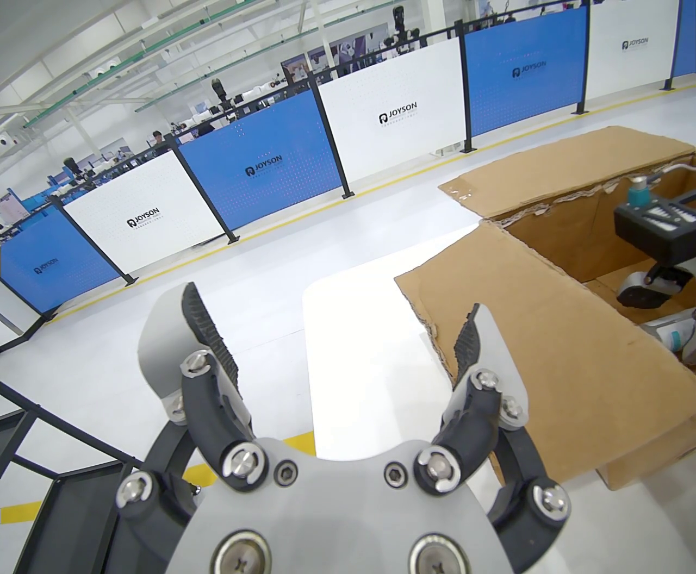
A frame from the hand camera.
- Please report how much more distance separates the camera from the spot at pixel x=120, y=309 than from the spot at pixel x=575, y=363. Give it in feet.
= 7.4
- Is it the spot at pixel x=198, y=135 or the spot at pixel x=310, y=260 that's closer to the camera?
= spot at pixel x=310, y=260
- Estimate the distance that separates the spot at pixel x=303, y=149 and the spot at pixel x=310, y=260. Give it in feet.
= 4.1
